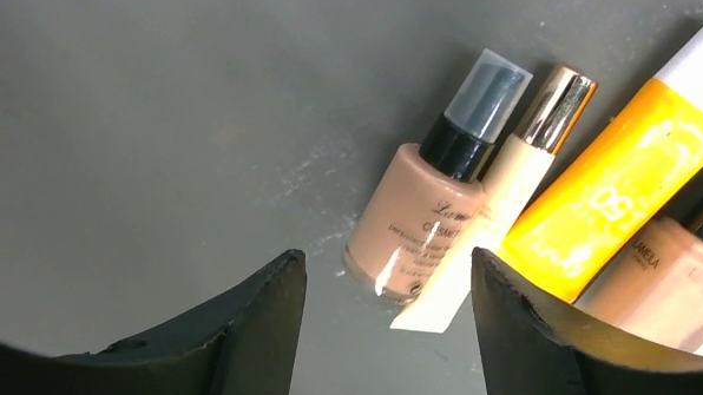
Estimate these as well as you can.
### Should I advise someone starting from the orange-yellow tube @ column 617, row 201 to search to the left in the image for the beige foundation bottle @ column 427, row 222?
yes

### Assuming grippers parked at each side edge of the image and the closer one picks things up, will the left gripper pick up the cream stick @ column 520, row 168?
no

### Which side of the orange-yellow tube @ column 617, row 201 do I nudge, right or left, so it ends up closer to the middle of the image?
right

